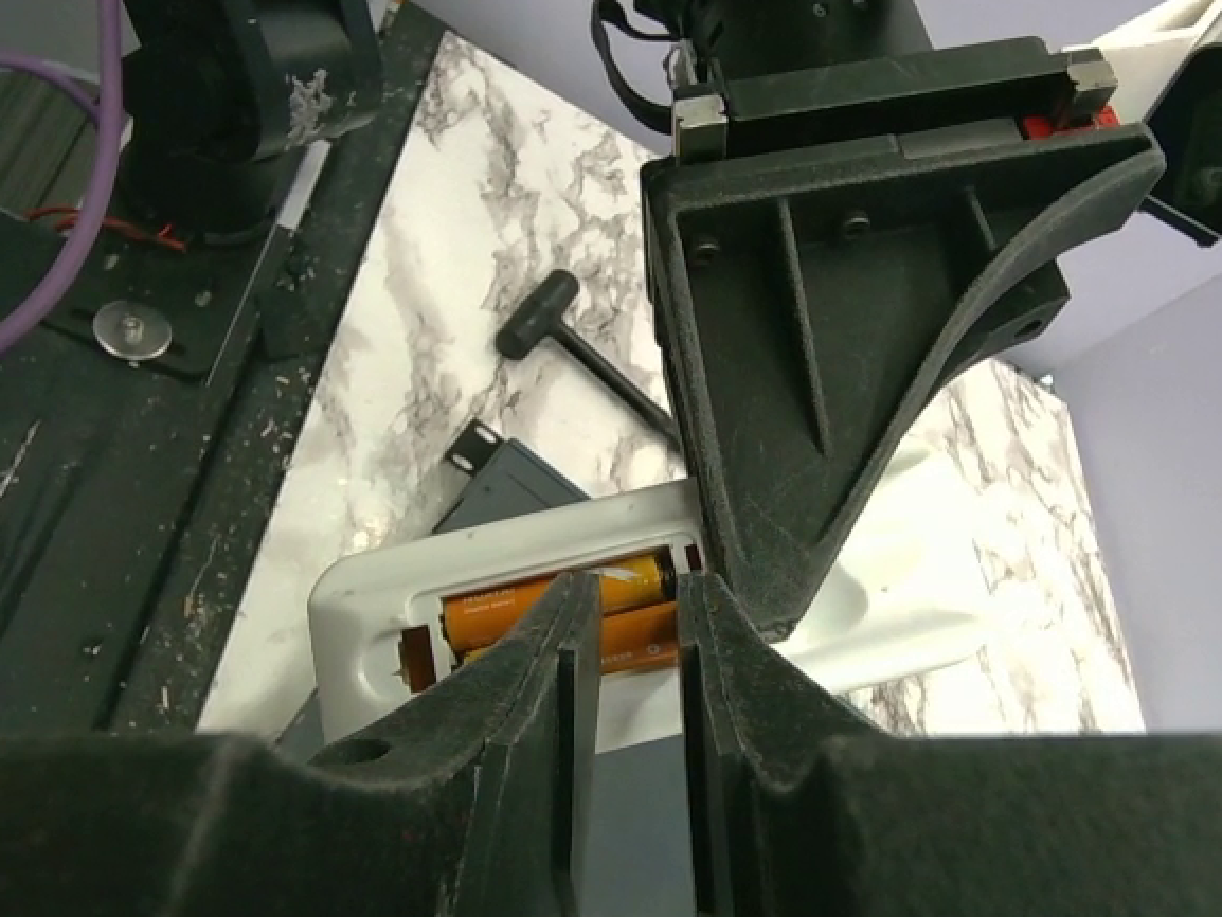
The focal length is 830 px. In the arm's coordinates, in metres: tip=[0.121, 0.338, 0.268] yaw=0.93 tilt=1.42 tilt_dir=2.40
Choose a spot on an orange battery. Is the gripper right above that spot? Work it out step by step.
Orange battery: at (636, 583)
Going straight down, the gripper lands at: (618, 605)
Offset right in the image: about 0.004 m
Offset up in the image: about 0.004 m
Image right, in the arm's axes = (cos(yaw), sin(yaw)) = (cos(0.93), sin(0.93)) = (0.598, 0.802)
Image up, in the arm's axes = (-sin(yaw), cos(yaw)) = (-0.802, 0.598)
Move = offset right * image right + offset up * image up = 0.004 * (0.598, 0.802) + 0.004 * (-0.802, 0.598) = (-0.001, 0.006) m
Goal = tip + move = (0.121, 0.338) + (-0.001, 0.006) = (0.120, 0.344) m
Length of the move = sqrt((-0.001)^2 + 0.006^2) = 0.006 m
Lined up (within 0.02 m)? 0.006 < 0.02, so yes
